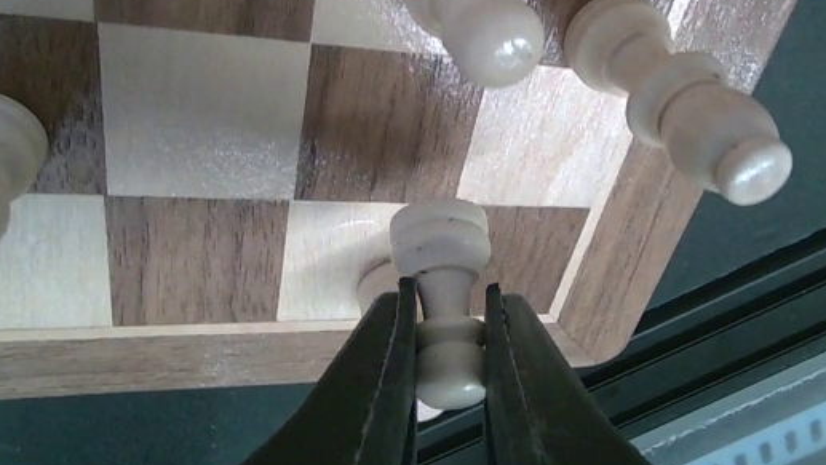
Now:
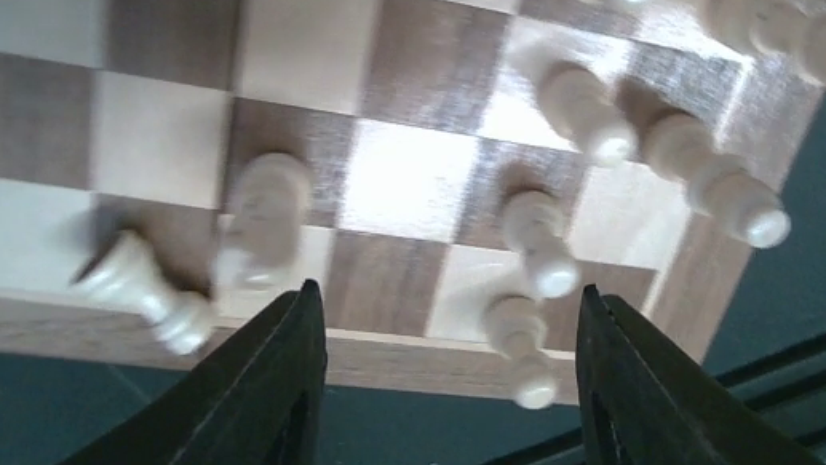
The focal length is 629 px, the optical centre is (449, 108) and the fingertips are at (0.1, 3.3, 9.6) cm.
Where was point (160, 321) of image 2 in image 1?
out of view
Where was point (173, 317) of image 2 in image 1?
out of view
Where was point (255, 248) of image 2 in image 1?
out of view
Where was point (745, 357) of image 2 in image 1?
[695, 281]
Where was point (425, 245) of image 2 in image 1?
[254, 206]
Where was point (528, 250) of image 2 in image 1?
[407, 198]
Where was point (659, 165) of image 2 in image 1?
[587, 70]
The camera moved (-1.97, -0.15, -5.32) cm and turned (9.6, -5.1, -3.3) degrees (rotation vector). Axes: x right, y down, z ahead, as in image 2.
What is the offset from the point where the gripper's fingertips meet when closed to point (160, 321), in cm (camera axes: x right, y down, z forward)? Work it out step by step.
In image 1: out of view, so can't triangulate
Depth by eye ~ 14.7 cm
Right of the camera = (x - centre x) * depth / focal length = (160 - 449) * 14.7 / 629 = -6.8 cm
Down from the camera = (y - centre y) * depth / focal length = (321 - 108) * 14.7 / 629 = 5.0 cm
Offset = (right, down, depth) - fingertips = (-6.8, 5.0, 14.7) - (0.1, 3.3, 9.6) = (-6.9, 1.7, 5.1) cm
Would the fingertips close on that exact spot? no
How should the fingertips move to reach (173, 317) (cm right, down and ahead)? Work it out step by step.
In image 1: out of view, so can't triangulate
Depth by eye ~ 14.8 cm
Right of the camera = (x - centre x) * depth / focal length = (173 - 449) * 14.8 / 629 = -6.5 cm
Down from the camera = (y - centre y) * depth / focal length = (317 - 108) * 14.8 / 629 = 4.9 cm
Offset = (right, down, depth) - fingertips = (-6.5, 4.9, 14.8) - (0.1, 3.3, 9.6) = (-6.6, 1.6, 5.2) cm
Would the fingertips close on that exact spot? no
